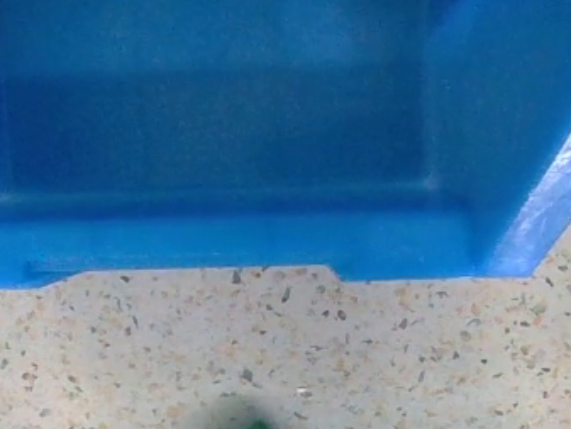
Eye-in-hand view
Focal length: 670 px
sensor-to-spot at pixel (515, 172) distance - 11.9 cm
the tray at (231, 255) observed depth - 14.8 cm
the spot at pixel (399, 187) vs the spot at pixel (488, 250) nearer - the spot at pixel (488, 250)
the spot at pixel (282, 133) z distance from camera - 19.7 cm
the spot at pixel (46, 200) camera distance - 19.9 cm
